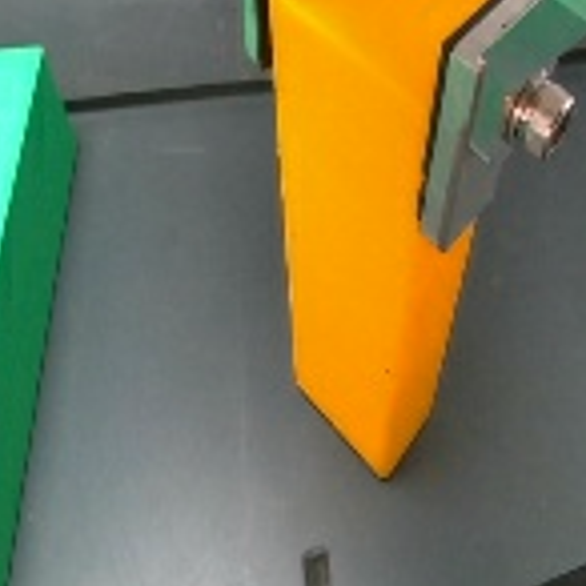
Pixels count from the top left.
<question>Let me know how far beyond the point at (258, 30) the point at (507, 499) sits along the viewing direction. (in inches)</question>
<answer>3.7</answer>
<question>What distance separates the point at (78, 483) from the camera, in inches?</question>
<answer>10.2</answer>
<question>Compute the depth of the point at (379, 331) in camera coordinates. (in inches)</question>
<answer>7.3</answer>
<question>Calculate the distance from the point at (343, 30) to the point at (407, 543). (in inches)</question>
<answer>6.3</answer>
